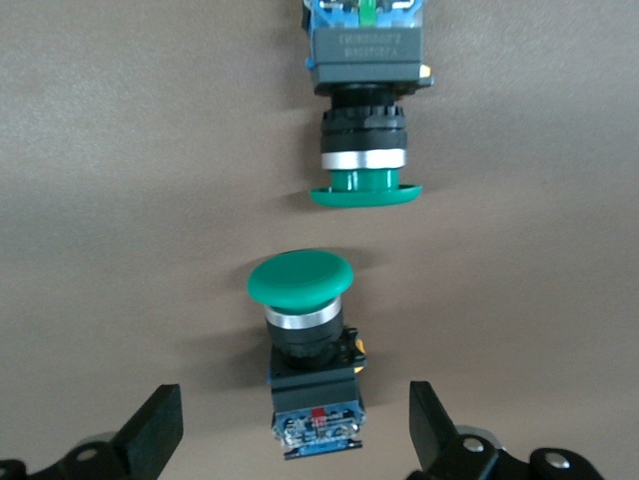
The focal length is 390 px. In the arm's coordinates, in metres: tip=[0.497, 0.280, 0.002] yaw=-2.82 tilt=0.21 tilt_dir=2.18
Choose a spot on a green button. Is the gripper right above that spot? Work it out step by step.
Green button: at (296, 282)
Going straight down, the gripper lands at: (298, 390)
Offset right in the image ≈ 0.002 m
Offset up in the image ≈ 0.053 m
Image right, in the arm's axes = (cos(yaw), sin(yaw)) = (cos(-2.82), sin(-2.82)) = (-0.949, -0.316)
Image up, in the arm's axes = (-sin(yaw), cos(yaw)) = (0.316, -0.949)
Move = offset right · image right + offset up · image up = 0.002 · (-0.949, -0.316) + 0.053 · (0.316, -0.949) = (0.015, -0.051) m
Goal = tip + move = (0.497, 0.280) + (0.015, -0.051) = (0.512, 0.229) m
Distance to move = √(0.015² + (-0.051)²) = 0.053 m
Lined up (within 0.02 m)? 0.053 ≥ 0.02, so no
